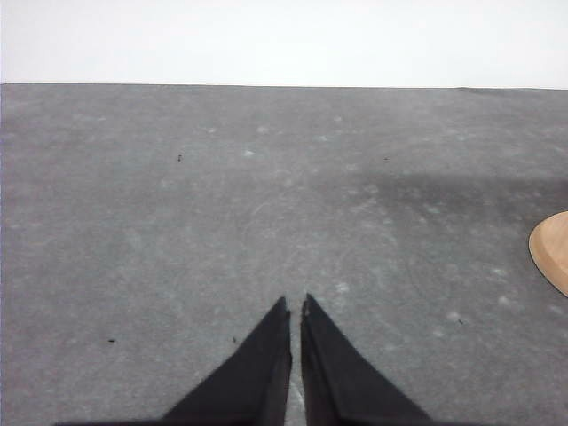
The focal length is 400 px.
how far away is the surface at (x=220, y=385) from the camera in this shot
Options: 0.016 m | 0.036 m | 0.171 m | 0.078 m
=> 0.078 m
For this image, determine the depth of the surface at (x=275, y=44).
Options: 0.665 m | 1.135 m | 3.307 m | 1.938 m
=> 0.665 m
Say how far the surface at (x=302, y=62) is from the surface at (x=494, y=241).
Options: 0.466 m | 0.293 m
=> 0.466 m
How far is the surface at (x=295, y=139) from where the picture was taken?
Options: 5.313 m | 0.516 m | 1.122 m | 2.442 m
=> 0.516 m
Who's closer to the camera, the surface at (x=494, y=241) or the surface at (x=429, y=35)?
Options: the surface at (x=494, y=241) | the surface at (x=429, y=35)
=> the surface at (x=494, y=241)
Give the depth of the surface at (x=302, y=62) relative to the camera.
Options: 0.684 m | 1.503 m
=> 0.684 m
